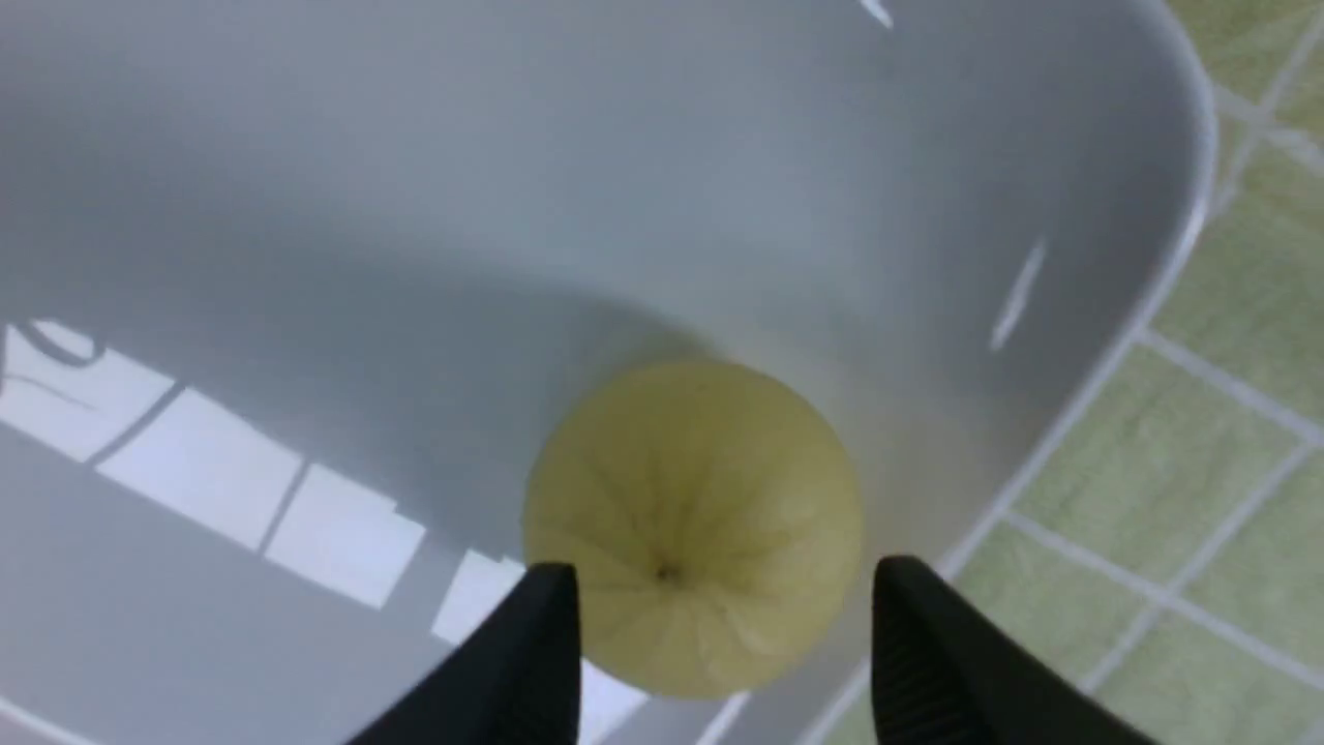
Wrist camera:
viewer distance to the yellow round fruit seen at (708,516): 5.2 inches
